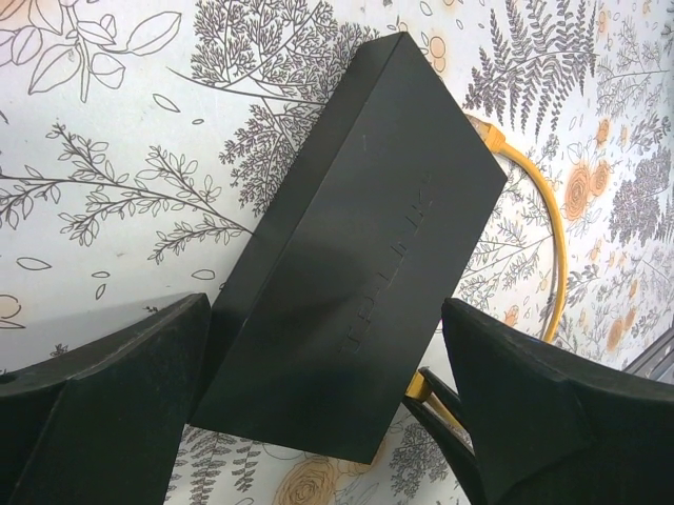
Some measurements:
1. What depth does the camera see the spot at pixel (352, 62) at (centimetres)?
About 16.9 centimetres.
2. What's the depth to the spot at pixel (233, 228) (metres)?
That's 0.154 metres.
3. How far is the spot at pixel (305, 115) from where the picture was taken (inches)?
6.4 inches or so.
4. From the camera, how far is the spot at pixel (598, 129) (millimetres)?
Roughly 322 millimetres from the viewpoint.
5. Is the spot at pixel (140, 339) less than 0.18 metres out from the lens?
Yep.
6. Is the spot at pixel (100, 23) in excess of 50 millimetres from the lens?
Yep.
